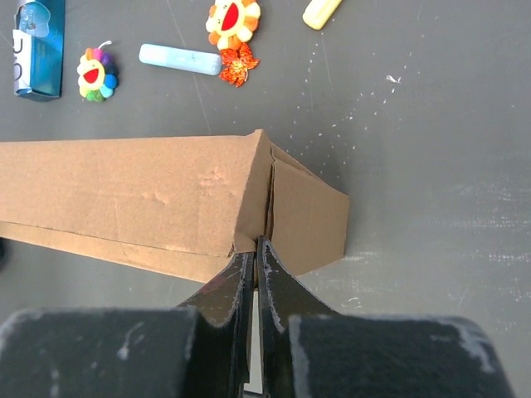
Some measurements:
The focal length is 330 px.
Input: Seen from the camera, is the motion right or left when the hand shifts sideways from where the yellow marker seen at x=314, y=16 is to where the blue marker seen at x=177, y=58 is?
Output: Left
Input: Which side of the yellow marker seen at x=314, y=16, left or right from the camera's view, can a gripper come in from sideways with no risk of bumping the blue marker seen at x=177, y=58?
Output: Right
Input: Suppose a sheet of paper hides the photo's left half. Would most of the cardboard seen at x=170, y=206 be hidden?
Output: Yes
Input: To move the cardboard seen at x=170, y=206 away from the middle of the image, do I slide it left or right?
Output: Left
